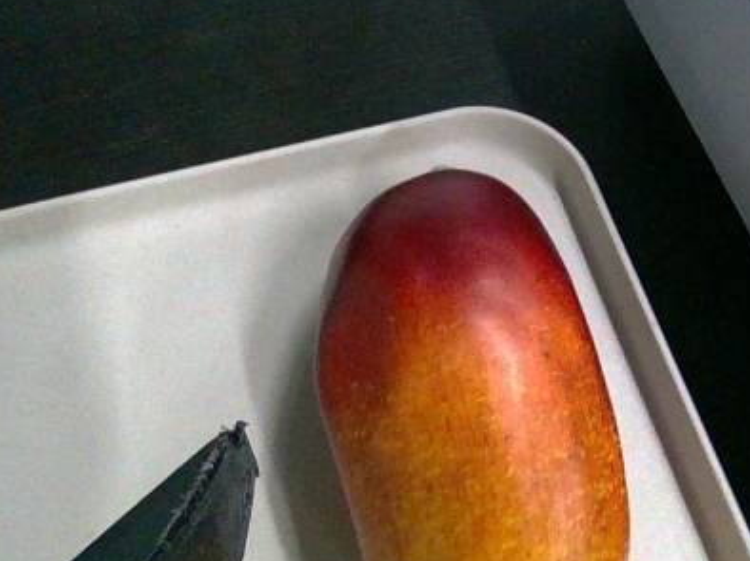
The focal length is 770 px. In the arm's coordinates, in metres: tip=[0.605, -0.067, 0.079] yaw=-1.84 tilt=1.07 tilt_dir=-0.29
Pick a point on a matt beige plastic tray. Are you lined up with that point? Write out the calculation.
Matt beige plastic tray: at (37, 364)
Where the gripper would land, going straight down: (535, 509)
Gap right in the picture ≈ -0.125 m
Gap up in the picture ≈ 0.051 m
Picture right, in the arm's axes = (cos(yaw), sin(yaw)) = (cos(-1.84), sin(-1.84)) = (-0.266, -0.964)
Picture up, in the arm's axes = (-sin(yaw), cos(yaw)) = (0.964, -0.266)
Move = gap right × picture right + gap up × picture up = -0.125 × (-0.266, -0.964) + 0.051 × (0.964, -0.266) = (0.082, 0.107) m
Target = tip + move = (0.605, -0.067) + (0.082, 0.107) = (0.687, 0.040) m
Distance to move = √(0.082² + 0.107²) = 0.135 m
Lined up (within 0.02 m)? 0.135 ≥ 0.02, so no
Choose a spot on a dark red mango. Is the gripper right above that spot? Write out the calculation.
Dark red mango: at (473, 440)
Where the gripper would land, going straight down: (535, 509)
Gap right in the picture ≈ -0.010 m
Gap up in the picture ≈ 0.012 m
Picture right, in the arm's axes = (cos(yaw), sin(yaw)) = (cos(-1.84), sin(-1.84)) = (-0.266, -0.964)
Picture up, in the arm's axes = (-sin(yaw), cos(yaw)) = (0.964, -0.266)
Move = gap right × picture right + gap up × picture up = -0.010 × (-0.266, -0.964) + 0.012 × (0.964, -0.266) = (0.014, 0.006) m
Target = tip + move = (0.605, -0.067) + (0.014, 0.006) = (0.619, -0.061) m
Distance to move = √(0.014² + 0.006²) = 0.015 m
Lined up (within 0.02 m)? 0.015 < 0.02, so yes
